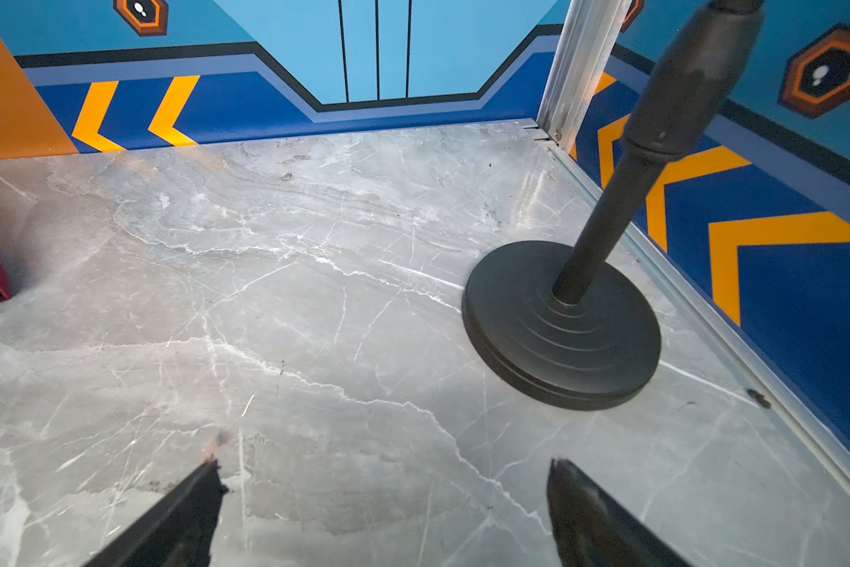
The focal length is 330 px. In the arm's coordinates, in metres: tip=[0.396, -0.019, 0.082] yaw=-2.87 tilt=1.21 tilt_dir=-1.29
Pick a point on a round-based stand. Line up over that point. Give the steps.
Round-based stand: pixel (577, 355)
Where the gripper would land: (387, 529)
Gap right in the image ≈ 0.105 m
Gap up in the image ≈ 0.074 m
Image right, in the arm's axes = (cos(yaw), sin(yaw)) = (cos(-2.87), sin(-2.87)) = (-0.963, -0.268)
Image up, in the arm's axes = (-sin(yaw), cos(yaw)) = (0.268, -0.963)
Move = gap right · image right + gap up · image up = 0.105 · (-0.963, -0.268) + 0.074 · (0.268, -0.963) = (-0.081, -0.099) m
New position = tip + move = (0.396, -0.019) + (-0.081, -0.099) = (0.315, -0.118) m
Length of the move = √((-0.081)² + (-0.099)²) = 0.128 m
Lined up before moving (within 0.02 m)? 0.128 ≥ 0.02, so no
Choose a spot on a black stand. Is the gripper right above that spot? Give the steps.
Black stand: pixel (560, 324)
Where the gripper would land: (387, 529)
Gap right in the image ≈ 0.100 m
Gap up in the image ≈ 0.091 m
Image right, in the arm's axes = (cos(yaw), sin(yaw)) = (cos(-2.87), sin(-2.87)) = (-0.963, -0.268)
Image up, in the arm's axes = (-sin(yaw), cos(yaw)) = (0.268, -0.963)
Move = gap right · image right + gap up · image up = 0.100 · (-0.963, -0.268) + 0.091 · (0.268, -0.963) = (-0.072, -0.114) m
New position = tip + move = (0.396, -0.019) + (-0.072, -0.114) = (0.324, -0.133) m
Length of the move = √((-0.072)² + (-0.114)²) = 0.135 m
Lined up (within 0.02 m)? 0.135 ≥ 0.02, so no
